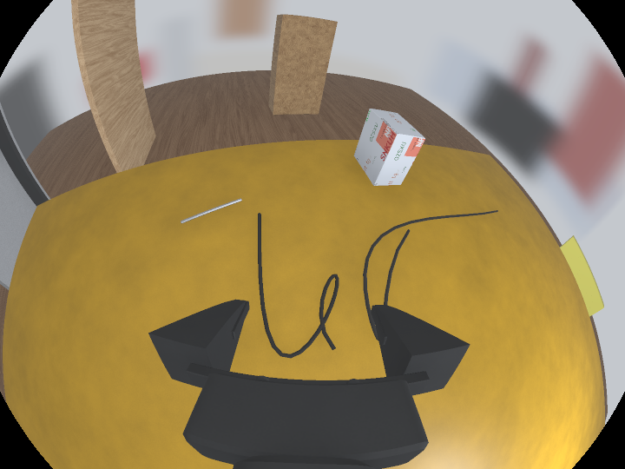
Estimate the distance that separates the spot at (194, 110) and the box seen at (387, 147). Answer in cm. A rough figure will do. Answer in a sentence.
Measured point to point, the spot at (194, 110) and the box seen at (387, 147) are 268 centimeters apart.
How far are the spot at (300, 214) and the spot at (440, 220) from each other? Answer in cm. A rough figure will do. Answer in a sentence.
The distance of the spot at (300, 214) from the spot at (440, 220) is about 18 centimeters.
In terms of distance from the camera, does the spot at (194, 110) exceed the spot at (440, 220)? True or false?
True.
Which object has the greater depth, the spot at (259, 207) or the spot at (135, 76)? Answer in a sentence.
Between the spot at (259, 207) and the spot at (135, 76), the object deeper in the scene is the spot at (135, 76).
At what distance from the camera does the box seen at (387, 147) appear? Answer in cm. A rough figure will do. Answer in a sentence.
The box seen at (387, 147) has a depth from the camera of 21 centimeters.
What's the camera's distance to the spot at (318, 267)? Answer in cm. A rough figure will do. Answer in a sentence.
The spot at (318, 267) has a depth from the camera of 18 centimeters.
what's the real distance the spot at (259, 207) to the spot at (135, 76)
Answer in cm. A rough figure will do. Answer in a sentence.
Between the spot at (259, 207) and the spot at (135, 76), the distance is 200 centimeters.
